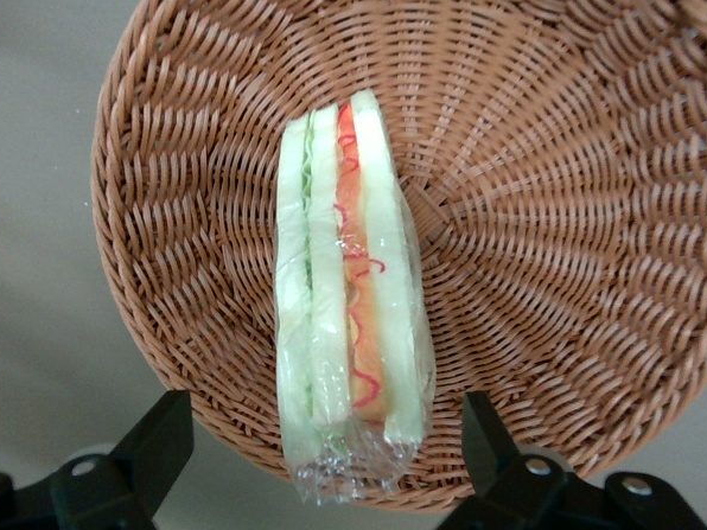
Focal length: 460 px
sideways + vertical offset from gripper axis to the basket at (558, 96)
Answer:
right by 4 inches, then up by 5 inches
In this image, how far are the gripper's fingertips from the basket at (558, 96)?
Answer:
roughly 7 inches
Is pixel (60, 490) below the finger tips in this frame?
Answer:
yes
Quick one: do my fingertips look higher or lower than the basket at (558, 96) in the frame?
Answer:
lower
